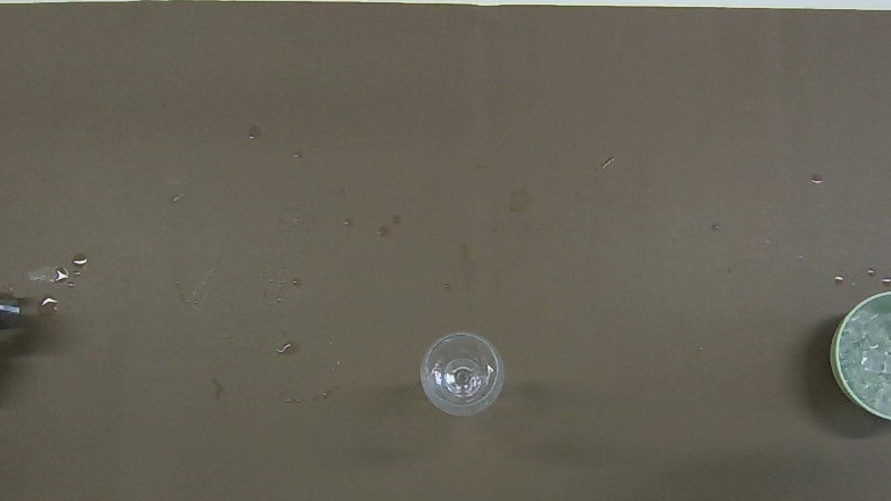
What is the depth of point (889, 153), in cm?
88.0
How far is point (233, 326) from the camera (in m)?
0.856
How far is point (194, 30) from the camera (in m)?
0.892
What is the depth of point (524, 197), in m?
0.878
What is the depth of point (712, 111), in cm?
88.6
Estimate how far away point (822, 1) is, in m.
0.903
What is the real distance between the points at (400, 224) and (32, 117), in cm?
43.7
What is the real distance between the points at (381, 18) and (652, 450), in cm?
57.3
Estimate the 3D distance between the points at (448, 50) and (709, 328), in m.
0.429
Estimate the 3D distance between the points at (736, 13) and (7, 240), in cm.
86.7
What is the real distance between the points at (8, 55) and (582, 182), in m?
0.671
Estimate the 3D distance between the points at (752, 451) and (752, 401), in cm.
5.4
